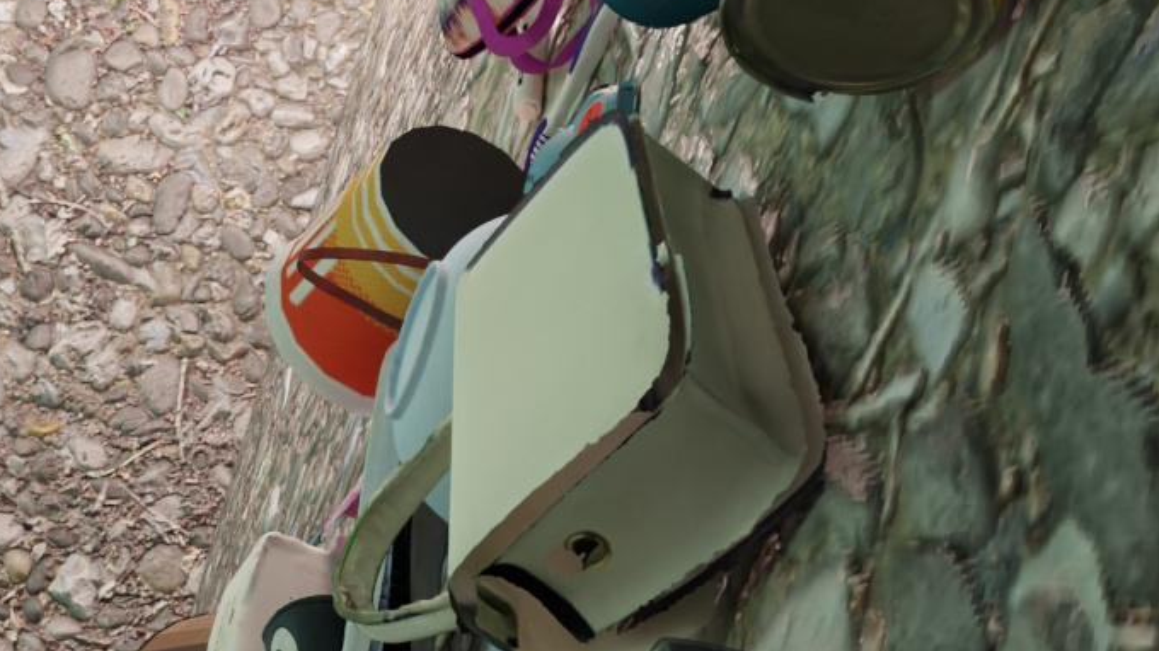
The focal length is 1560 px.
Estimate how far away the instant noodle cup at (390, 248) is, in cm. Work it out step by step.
Endpoints: (471, 133), (296, 376)
Real span ≈ 15.9 cm
Span in pixels = √((471 − 296)² + (376 − 133)²) = 299 px
Depth = focal length × real span / span in pixels = 1560 × 15.9 / 299 = 83.0 cm
